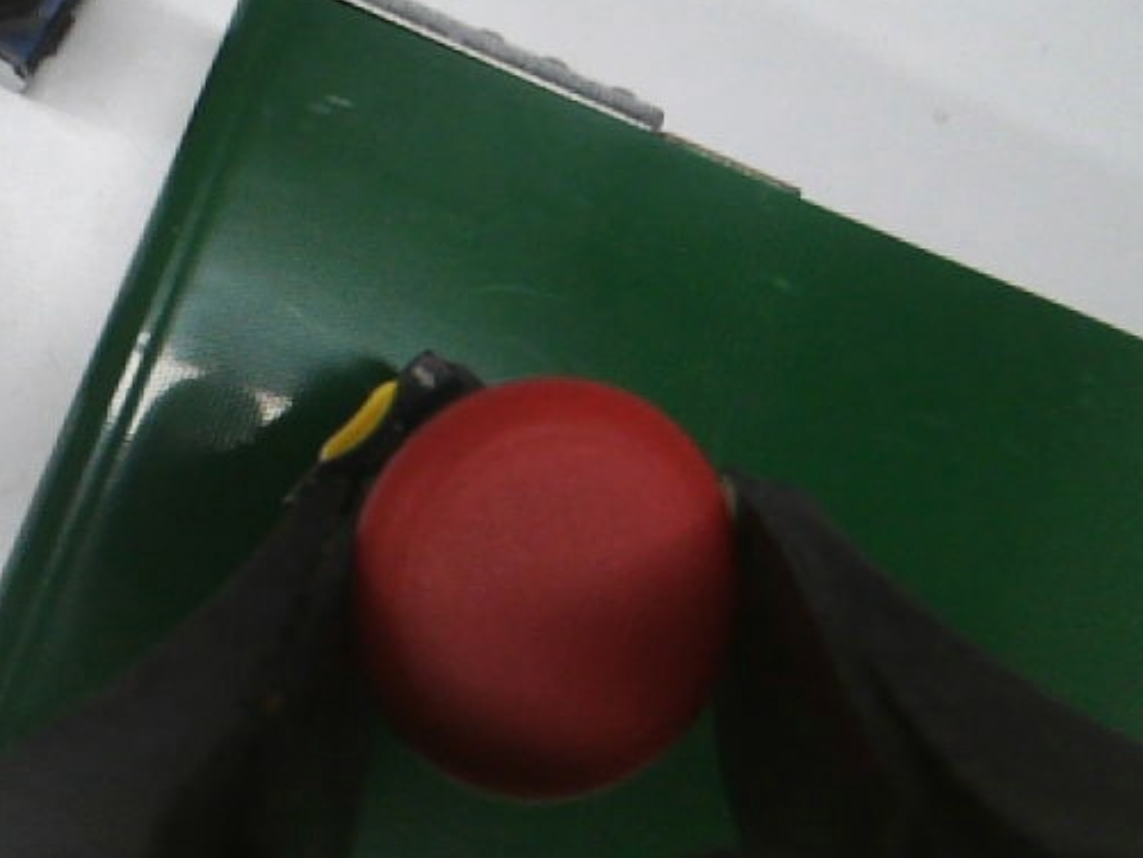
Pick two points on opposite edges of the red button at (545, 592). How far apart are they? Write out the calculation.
True span: about 3.9 cm
Edge pixels: (545, 379), (545, 797)
Span in the image = 797 - 379 = 418 px
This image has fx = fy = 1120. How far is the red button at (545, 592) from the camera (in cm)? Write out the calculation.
Distance from the camera = focal length * true span / span in the image = 1120 * 3.9 / 418 = 10.4 cm
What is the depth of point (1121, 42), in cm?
34.0
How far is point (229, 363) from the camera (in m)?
0.19
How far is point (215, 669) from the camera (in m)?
0.08
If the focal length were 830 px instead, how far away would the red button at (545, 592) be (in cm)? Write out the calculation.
Distance from the camera = focal length * true span / span in the image = 830 * 3.9 / 418 = 7.7 cm
